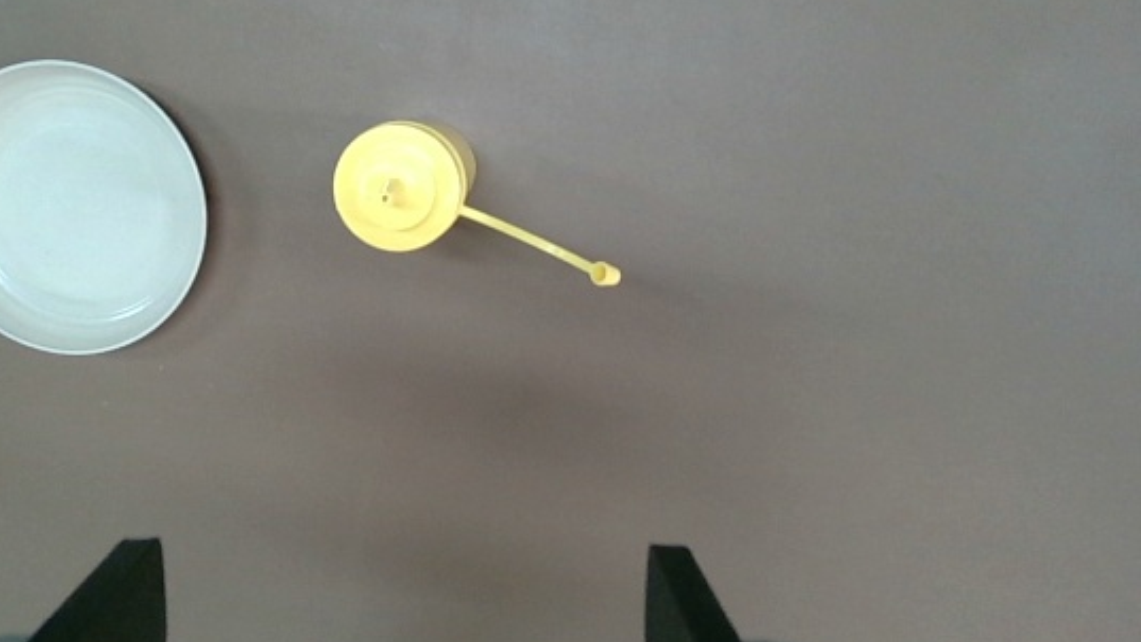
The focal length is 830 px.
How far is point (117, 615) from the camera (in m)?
0.13
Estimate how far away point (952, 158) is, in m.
0.53
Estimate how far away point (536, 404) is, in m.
0.58
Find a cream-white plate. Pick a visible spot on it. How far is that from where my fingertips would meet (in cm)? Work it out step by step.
Where the fingertips would meet: at (412, 564), depth ≈ 16.4 cm
Cream-white plate: at (62, 198), depth ≈ 56.7 cm
Forward = object depth - fingertip depth = 56.7 - 16.4 = 40.3 cm
Right of the fingertips ≈ -26.9 cm
Down from the fingertips ≈ -10.6 cm
Total distance = √(forward² + right² + down²) = √(40.3² + (-26.9)² + (-10.6)²) = 49.6 cm
